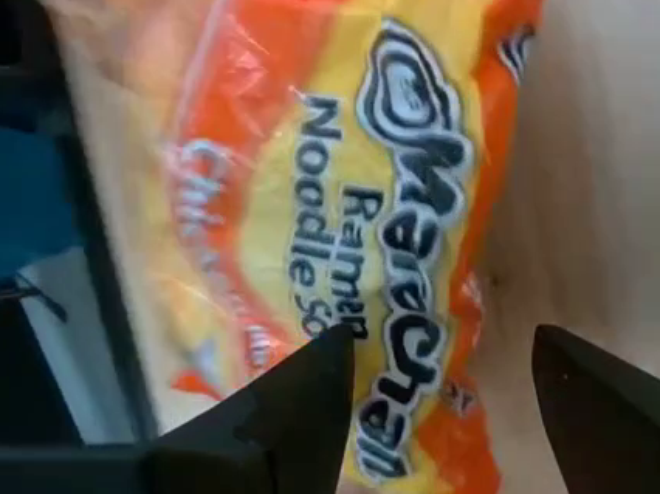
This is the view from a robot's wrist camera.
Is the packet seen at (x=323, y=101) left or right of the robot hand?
Left.
